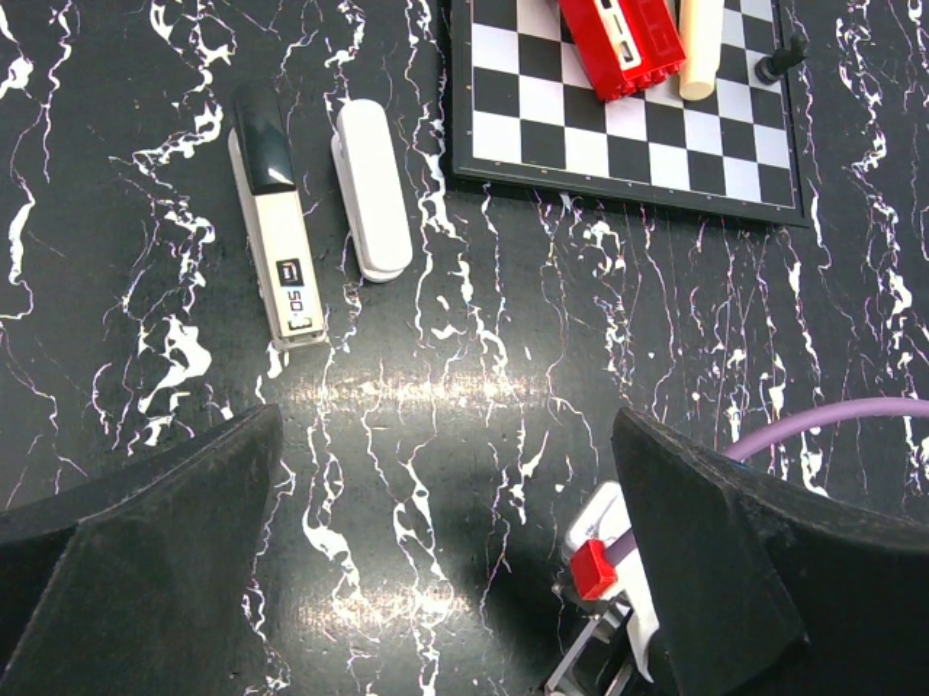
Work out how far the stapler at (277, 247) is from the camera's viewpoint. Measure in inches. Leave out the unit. 12.6
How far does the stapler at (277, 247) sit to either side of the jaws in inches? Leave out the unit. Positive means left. +3.8
